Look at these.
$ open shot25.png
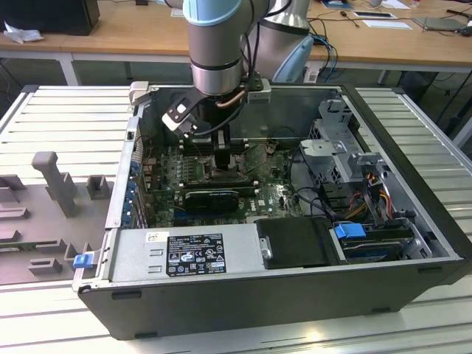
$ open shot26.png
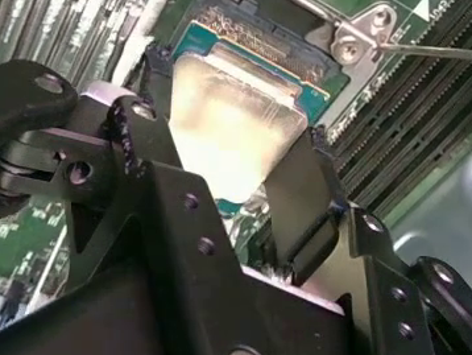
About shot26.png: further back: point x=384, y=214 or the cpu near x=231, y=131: Point x=384, y=214.
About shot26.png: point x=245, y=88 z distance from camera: 141 mm.
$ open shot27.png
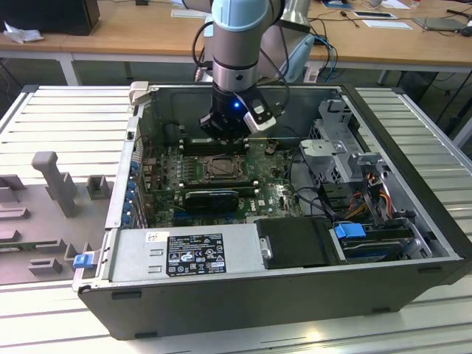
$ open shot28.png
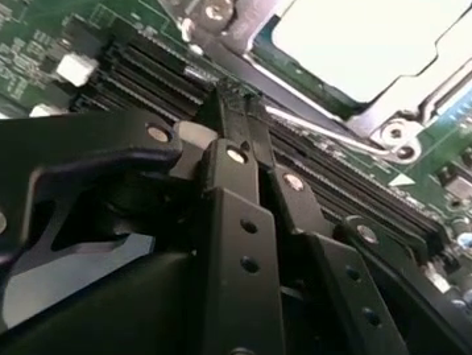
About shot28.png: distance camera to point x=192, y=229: 98 mm.
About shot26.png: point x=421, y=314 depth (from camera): 96 mm.
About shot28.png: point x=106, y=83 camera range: 157 mm.
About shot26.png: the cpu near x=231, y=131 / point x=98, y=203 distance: 54 mm.
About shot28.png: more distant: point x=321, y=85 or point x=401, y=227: Point x=401, y=227.
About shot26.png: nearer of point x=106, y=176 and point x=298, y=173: Point x=106, y=176.
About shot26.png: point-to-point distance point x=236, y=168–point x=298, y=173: 21 mm.
